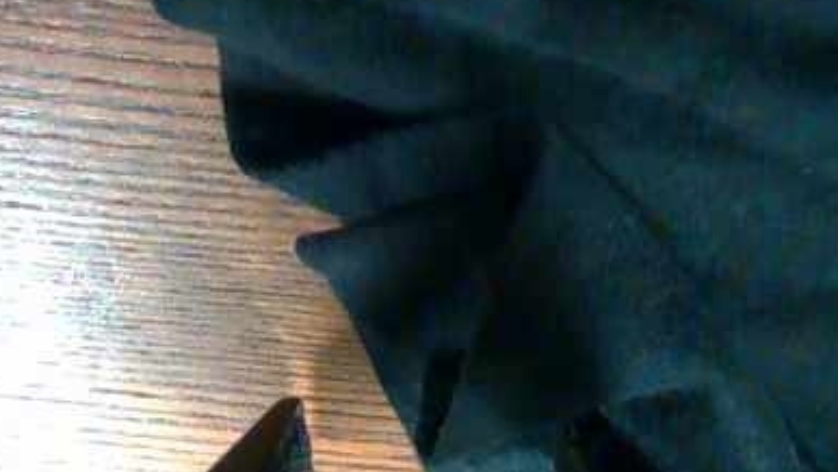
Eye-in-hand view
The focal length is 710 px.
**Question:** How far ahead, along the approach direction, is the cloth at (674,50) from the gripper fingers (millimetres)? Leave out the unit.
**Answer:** 9

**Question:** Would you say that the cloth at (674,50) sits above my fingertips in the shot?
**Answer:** yes

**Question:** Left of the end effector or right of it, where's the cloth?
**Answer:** right

